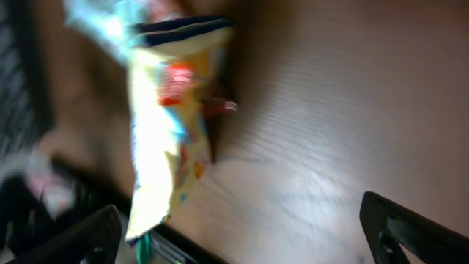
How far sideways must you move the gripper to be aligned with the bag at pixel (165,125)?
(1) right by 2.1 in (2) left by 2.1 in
(2)

